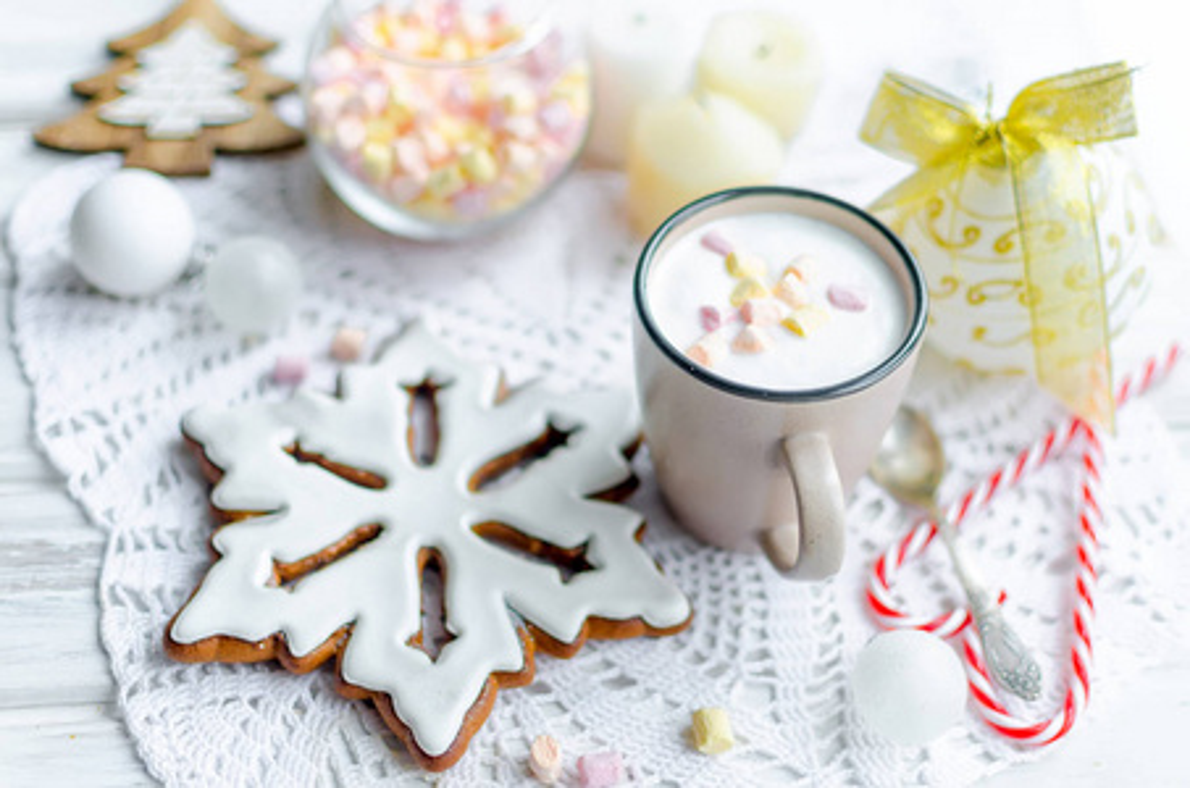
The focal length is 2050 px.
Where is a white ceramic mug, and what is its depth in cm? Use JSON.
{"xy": [760, 429], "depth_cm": 52.4}
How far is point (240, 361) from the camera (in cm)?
61.7
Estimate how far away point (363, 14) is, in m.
0.645
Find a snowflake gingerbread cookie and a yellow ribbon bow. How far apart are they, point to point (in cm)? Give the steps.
Snowflake gingerbread cookie: at (424, 529), depth ≈ 56.1 cm
Yellow ribbon bow: at (1036, 200), depth ≈ 57.7 cm
Gap in the image plane ≈ 19.4 cm
Depth gap = 57.7 − 56.1 = 1.6 cm
Total distance = √(gap in the image plane² + depth gap²) = √(19.4² + 1.6²) = 19.5 cm
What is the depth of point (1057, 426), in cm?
60.7
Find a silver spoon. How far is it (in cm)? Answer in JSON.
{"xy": [920, 489], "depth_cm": 58.6}
